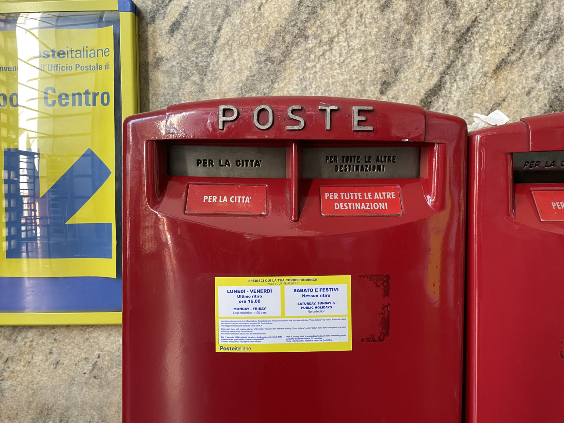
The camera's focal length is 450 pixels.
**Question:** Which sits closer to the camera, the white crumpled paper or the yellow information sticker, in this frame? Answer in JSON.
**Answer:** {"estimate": "yellow information sticker"}

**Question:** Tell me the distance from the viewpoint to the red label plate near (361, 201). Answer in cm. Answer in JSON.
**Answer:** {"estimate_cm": 66.3}

